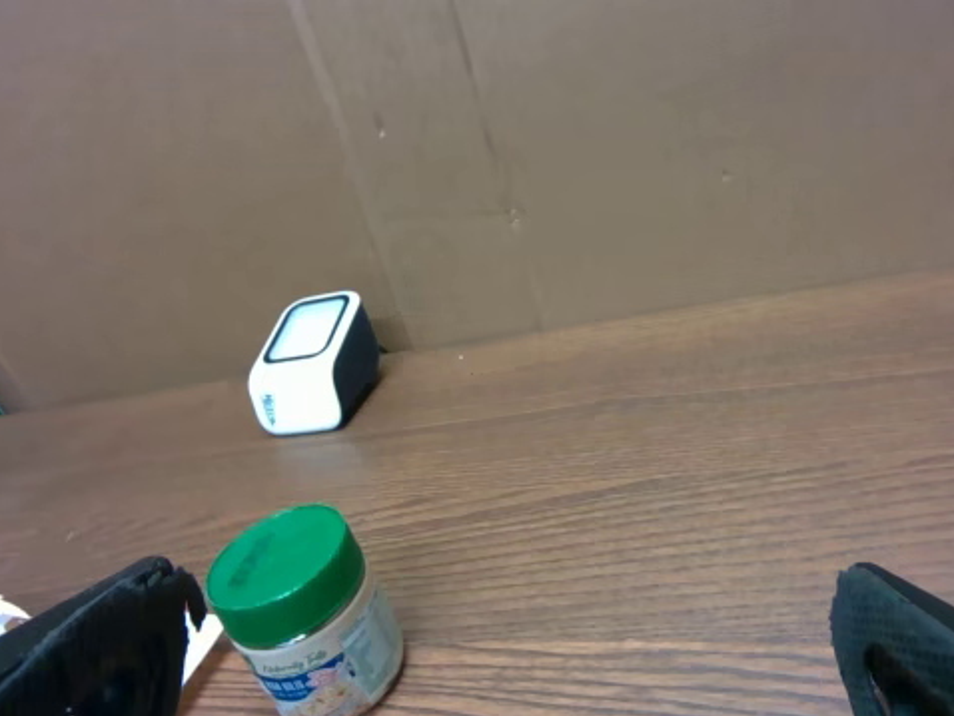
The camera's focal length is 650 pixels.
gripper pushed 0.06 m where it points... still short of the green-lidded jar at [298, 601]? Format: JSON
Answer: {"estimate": true}
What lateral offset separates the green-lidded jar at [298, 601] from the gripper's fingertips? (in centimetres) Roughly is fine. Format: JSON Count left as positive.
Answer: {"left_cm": 9}
